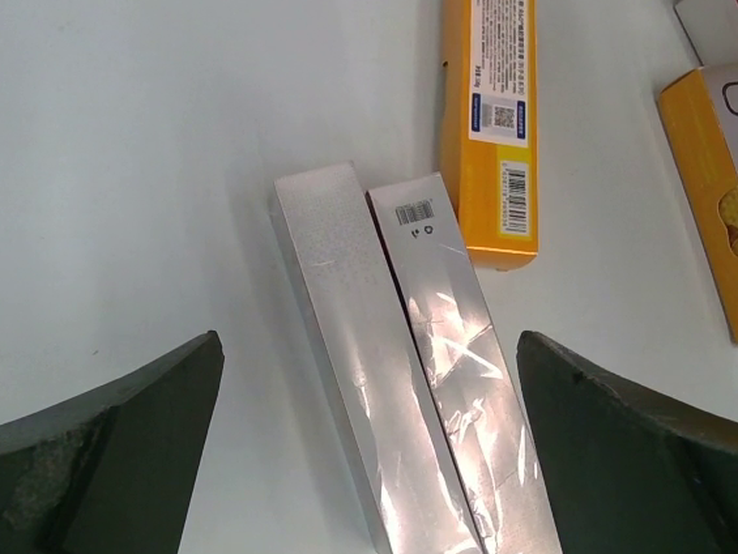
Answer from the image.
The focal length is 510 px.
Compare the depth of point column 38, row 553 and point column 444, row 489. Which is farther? point column 444, row 489
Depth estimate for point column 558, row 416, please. 11.7 cm
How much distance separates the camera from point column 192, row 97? 29.9 cm
